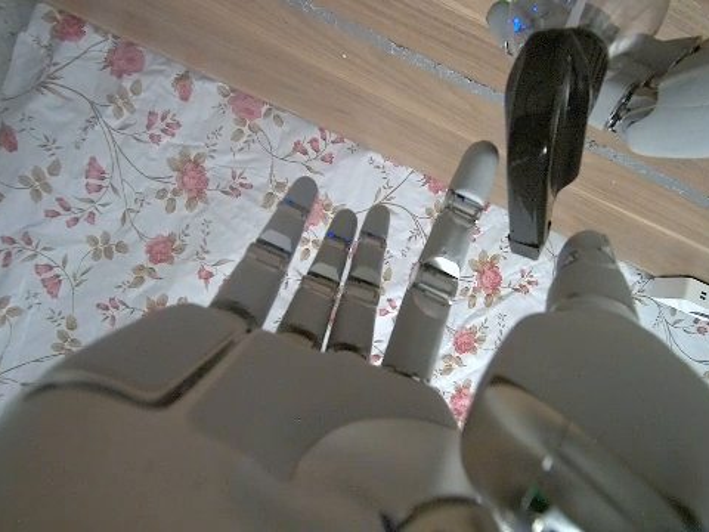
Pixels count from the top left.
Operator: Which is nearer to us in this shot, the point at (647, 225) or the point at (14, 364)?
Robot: the point at (647, 225)
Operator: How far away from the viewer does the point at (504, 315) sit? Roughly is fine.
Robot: ~64 cm
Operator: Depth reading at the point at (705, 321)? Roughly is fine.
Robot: ~65 cm
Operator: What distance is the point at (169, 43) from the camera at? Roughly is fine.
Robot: ~54 cm
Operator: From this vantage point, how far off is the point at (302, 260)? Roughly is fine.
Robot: ~62 cm
